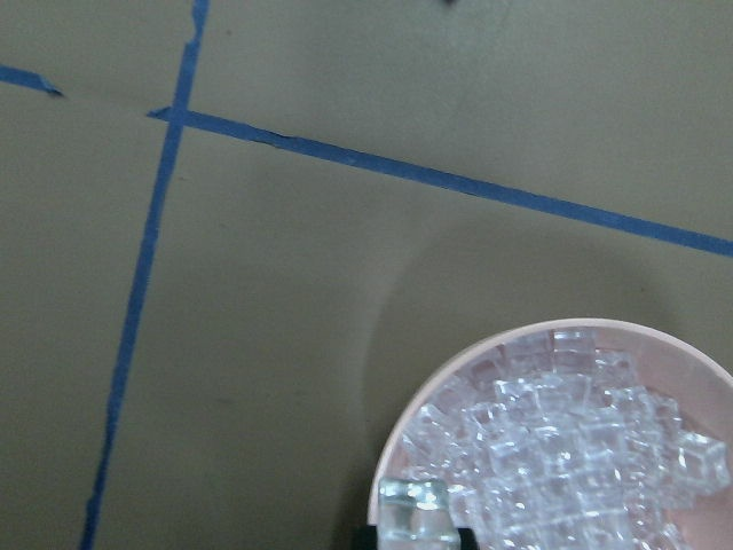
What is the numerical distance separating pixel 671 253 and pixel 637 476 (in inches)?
5.58

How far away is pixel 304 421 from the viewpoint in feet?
1.134

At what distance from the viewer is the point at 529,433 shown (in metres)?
0.283

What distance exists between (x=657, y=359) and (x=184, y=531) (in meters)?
0.308

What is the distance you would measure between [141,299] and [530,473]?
0.257m

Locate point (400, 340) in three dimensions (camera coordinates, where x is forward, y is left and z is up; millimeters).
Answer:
(343, -21, -44)

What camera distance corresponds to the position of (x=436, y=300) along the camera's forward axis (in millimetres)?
342

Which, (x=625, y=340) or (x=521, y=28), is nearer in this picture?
(x=625, y=340)

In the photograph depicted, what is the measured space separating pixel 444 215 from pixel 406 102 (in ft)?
0.249

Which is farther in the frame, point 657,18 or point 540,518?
point 657,18

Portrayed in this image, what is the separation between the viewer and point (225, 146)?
1.104 feet

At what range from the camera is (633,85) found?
1.098 feet

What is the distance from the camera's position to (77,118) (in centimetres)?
33.5

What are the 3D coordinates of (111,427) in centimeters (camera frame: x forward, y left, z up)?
(34.6, 16.8, -10.1)

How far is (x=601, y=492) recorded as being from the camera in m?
0.289

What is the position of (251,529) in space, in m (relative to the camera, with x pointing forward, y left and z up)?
(0.350, 0.077, -0.170)

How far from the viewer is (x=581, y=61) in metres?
0.334

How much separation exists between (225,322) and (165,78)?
0.522 ft

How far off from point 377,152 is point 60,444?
28.1cm

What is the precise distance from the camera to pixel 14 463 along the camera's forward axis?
1.140ft

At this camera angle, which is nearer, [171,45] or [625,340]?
[625,340]
